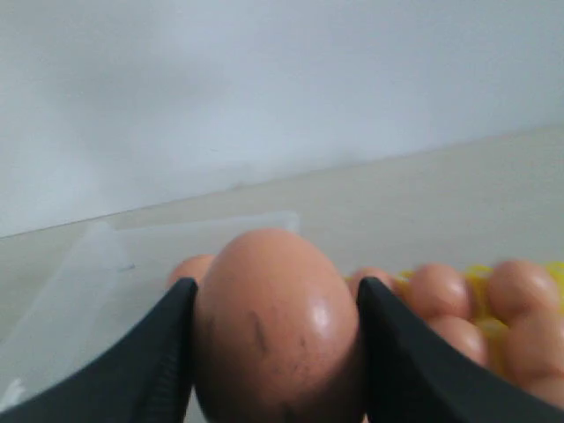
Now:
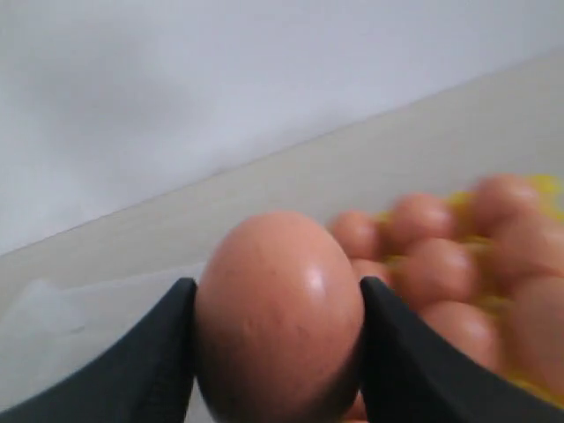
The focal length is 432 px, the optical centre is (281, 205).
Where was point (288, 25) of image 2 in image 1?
[328, 69]
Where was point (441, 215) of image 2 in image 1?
[458, 290]
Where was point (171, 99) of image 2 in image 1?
[202, 118]
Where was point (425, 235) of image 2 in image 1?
[442, 310]
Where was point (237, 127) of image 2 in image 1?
[261, 153]
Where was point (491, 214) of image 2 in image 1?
[506, 298]
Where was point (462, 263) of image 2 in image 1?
[476, 345]
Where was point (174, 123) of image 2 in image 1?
[201, 141]
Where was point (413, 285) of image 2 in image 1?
hidden
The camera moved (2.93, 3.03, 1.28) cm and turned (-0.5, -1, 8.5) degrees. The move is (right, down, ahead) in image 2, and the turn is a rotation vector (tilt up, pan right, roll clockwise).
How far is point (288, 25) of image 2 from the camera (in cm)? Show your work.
Same point in image 1: (328, 69)
Lens distortion: small
Corrected for the turn = (328, 69) rotated by (0.5, 1, -8.5) degrees = (315, 59)
Parallax in y = 59 - 25 = 34 px
Pixels from centre = 59 - 205 = -146 px
Depth = (focal length * move down - pixels from centre * move ahead) / parallax = (432 * 3.03 - (-146) * 1.28) / 34 = (1308.96 - (-186.88)) / 34 = 1495.84 / 34 = 44.0 cm
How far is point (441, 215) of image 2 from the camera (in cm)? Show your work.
Same point in image 1: (458, 290)
Lens distortion: small
Corrected for the turn = (458, 290) rotated by (0.5, 1, -8.5) degrees = (477, 259)
Parallax in y = 259 - 215 = 44 px
Pixels from centre = 259 - 205 = 54 px
Depth = (focal length * move down - pixels from centre * move ahead) / parallax = (432 * 3.03 - 54 * 1.28) / 44 = (1308.96 - 69.12) / 44 = 1239.84 / 44 = 28.2 cm
